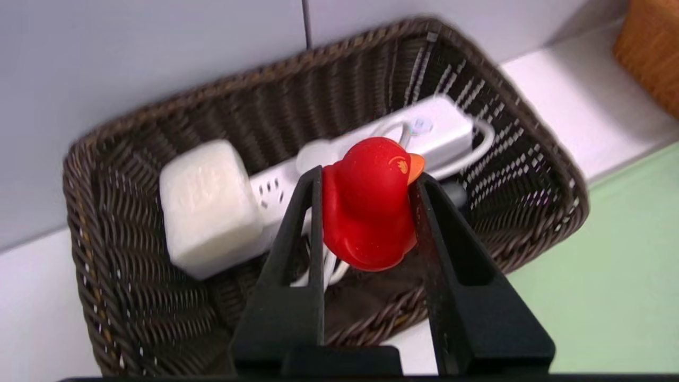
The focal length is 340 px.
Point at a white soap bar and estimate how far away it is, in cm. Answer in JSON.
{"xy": [213, 220], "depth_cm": 22.0}
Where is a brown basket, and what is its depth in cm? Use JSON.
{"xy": [161, 317], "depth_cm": 20.9}
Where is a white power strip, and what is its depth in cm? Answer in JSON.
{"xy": [439, 130], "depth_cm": 24.7}
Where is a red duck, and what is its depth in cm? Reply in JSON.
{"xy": [368, 228], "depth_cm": 12.0}
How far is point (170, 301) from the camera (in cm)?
22.6
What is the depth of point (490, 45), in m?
0.35
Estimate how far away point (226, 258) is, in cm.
23.9
